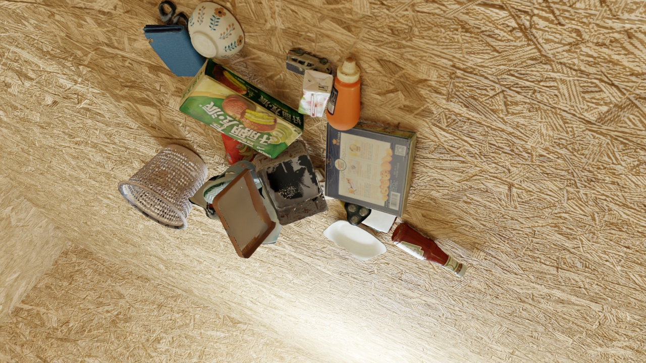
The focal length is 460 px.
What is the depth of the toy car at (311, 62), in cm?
86.8
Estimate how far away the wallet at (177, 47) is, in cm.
99.0
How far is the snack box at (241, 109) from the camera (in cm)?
97.0
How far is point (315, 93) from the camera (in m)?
0.86
